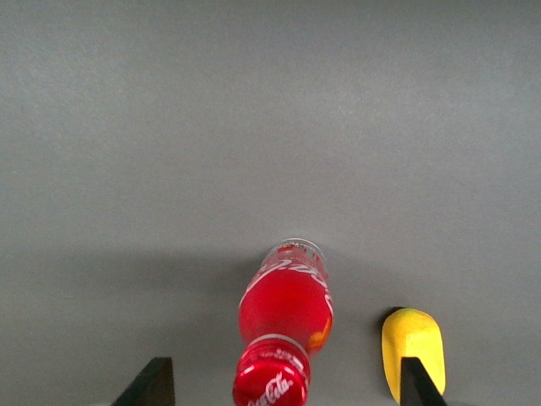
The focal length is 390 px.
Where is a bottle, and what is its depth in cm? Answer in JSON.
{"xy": [285, 304], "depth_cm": 17.0}
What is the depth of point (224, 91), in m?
0.29
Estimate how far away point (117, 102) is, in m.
0.30
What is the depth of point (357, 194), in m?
0.31
